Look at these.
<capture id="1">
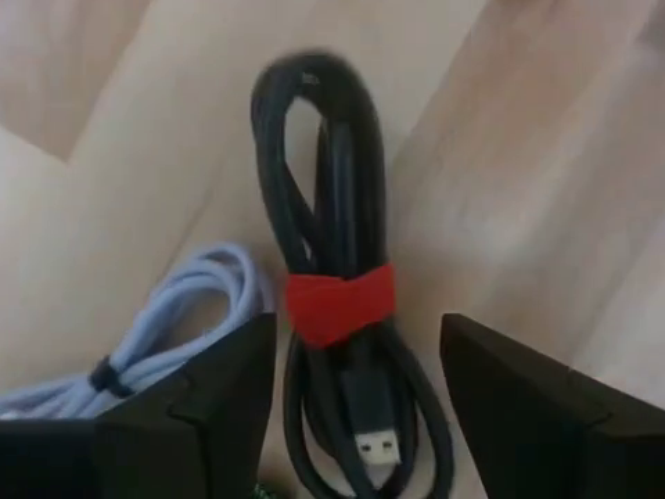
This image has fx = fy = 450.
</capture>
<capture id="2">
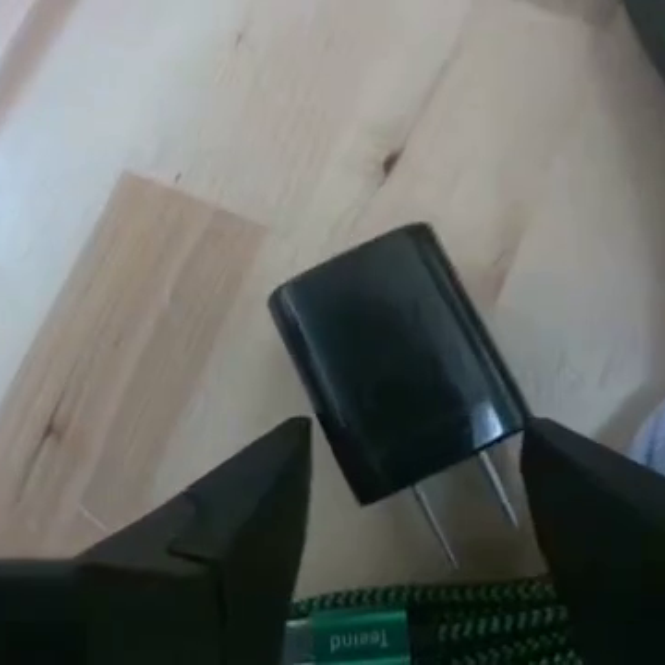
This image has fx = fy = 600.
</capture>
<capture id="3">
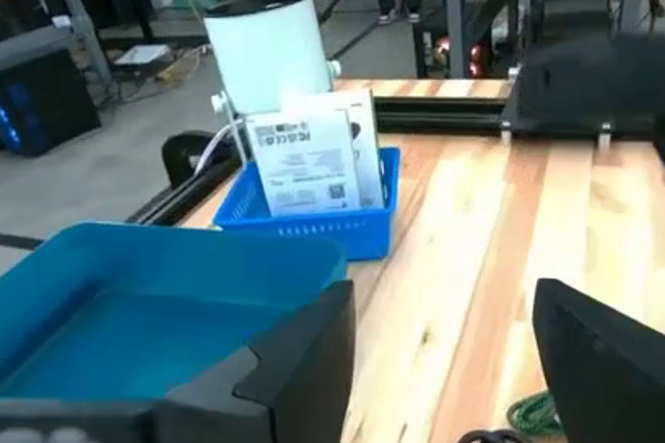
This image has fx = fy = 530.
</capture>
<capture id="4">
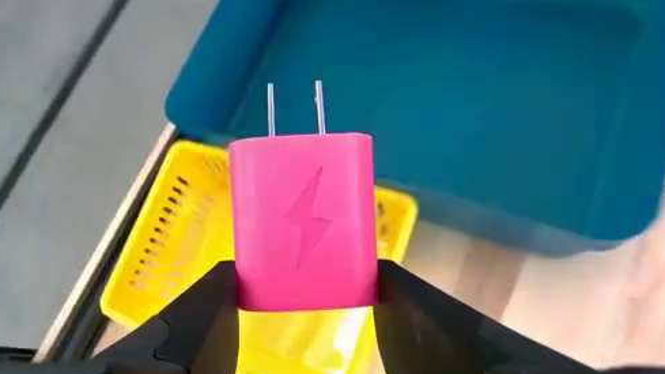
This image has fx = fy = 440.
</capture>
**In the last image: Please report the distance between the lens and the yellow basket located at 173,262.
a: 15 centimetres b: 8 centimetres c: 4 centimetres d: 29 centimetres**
d

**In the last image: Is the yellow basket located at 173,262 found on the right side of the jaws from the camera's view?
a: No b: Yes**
a

